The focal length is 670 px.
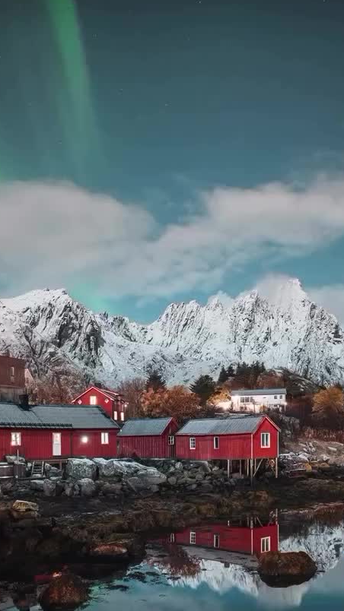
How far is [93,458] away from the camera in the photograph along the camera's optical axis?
5443 cm

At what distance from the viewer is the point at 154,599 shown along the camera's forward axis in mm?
19238

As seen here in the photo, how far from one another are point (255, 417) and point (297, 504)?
14.3m

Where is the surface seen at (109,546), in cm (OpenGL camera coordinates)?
(-233, -893, -2482)

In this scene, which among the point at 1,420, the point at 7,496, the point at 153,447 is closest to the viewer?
the point at 7,496

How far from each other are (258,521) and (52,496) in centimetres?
1382

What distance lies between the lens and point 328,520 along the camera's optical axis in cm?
3791

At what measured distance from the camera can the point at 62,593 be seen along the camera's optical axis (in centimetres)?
1818

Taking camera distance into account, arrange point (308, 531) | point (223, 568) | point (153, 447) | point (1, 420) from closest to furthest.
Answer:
1. point (223, 568)
2. point (308, 531)
3. point (1, 420)
4. point (153, 447)

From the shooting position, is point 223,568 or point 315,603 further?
point 223,568

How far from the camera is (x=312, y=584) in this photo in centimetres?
2137

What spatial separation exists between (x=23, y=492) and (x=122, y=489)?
8.02 metres

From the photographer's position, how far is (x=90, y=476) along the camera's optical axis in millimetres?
48817

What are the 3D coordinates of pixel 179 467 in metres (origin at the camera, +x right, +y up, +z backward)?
(0.63, -13.89, -57.37)

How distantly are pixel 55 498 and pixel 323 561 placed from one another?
21.5 meters

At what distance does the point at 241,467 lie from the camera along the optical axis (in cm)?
6310

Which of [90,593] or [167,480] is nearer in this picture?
[90,593]

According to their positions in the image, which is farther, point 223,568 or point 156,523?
point 156,523

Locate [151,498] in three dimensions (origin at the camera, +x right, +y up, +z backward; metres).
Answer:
(-1.39, -13.08, -45.32)

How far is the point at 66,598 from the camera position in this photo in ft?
59.4

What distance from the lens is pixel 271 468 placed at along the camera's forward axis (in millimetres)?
65106

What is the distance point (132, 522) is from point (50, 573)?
12.1 m

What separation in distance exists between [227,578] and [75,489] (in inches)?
943
